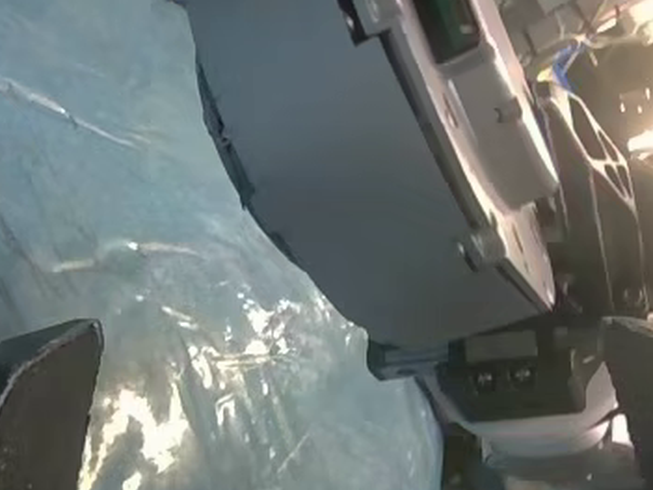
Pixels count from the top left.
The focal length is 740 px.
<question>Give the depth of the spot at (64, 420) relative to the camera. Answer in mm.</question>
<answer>Around 89 millimeters.</answer>
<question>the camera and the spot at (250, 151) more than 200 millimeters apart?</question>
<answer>No.</answer>
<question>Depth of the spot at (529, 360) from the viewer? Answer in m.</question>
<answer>Close to 0.196 meters.</answer>
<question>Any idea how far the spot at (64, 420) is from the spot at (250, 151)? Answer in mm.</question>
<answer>About 43 millimeters apart.</answer>
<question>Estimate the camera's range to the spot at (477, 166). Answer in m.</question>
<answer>Depth: 0.107 meters.</answer>
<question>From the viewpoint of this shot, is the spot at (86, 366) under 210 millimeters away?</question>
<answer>Yes.</answer>
